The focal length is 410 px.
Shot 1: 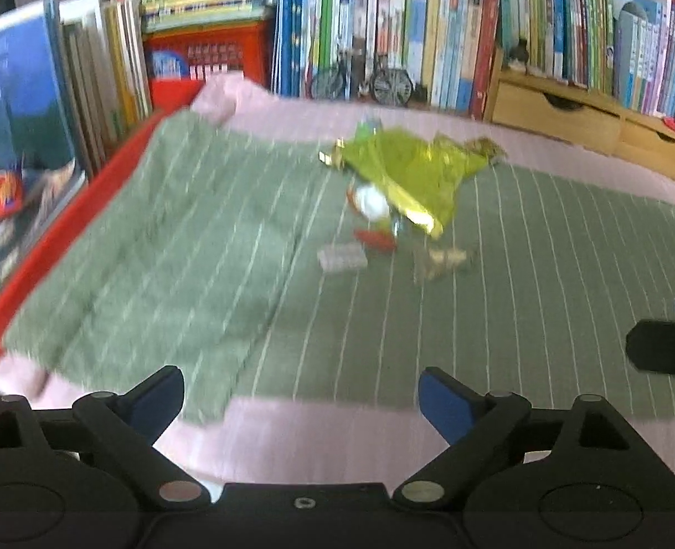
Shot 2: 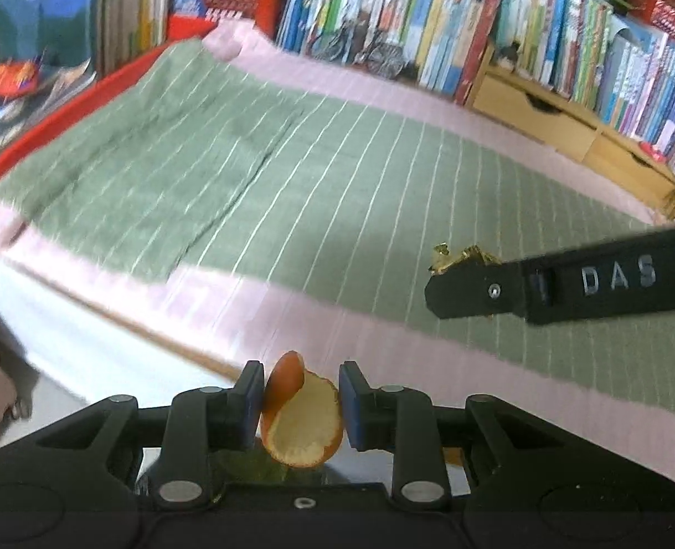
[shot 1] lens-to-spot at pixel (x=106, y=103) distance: 20.2 inches
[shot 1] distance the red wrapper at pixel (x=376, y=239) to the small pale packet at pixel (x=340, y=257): 1.8 inches
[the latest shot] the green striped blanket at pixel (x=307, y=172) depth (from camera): 17.3 inches
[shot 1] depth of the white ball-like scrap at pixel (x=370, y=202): 15.8 inches
